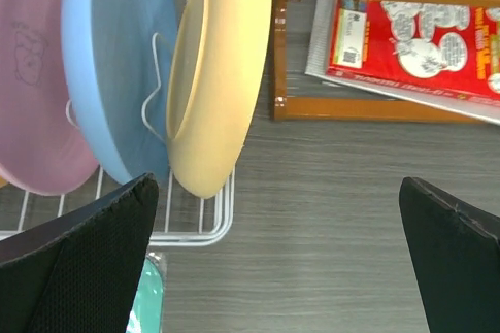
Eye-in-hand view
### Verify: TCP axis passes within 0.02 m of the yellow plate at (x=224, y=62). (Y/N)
N

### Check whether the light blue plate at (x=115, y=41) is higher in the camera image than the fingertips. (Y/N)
Y

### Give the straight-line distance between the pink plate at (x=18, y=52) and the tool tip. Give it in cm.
24.2 cm

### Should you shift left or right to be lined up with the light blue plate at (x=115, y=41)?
Left

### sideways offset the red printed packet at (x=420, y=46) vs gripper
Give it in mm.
Right: 139 mm

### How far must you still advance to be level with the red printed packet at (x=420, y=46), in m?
0.256 m

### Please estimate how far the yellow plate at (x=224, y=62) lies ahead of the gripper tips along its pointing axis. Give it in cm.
9.7 cm

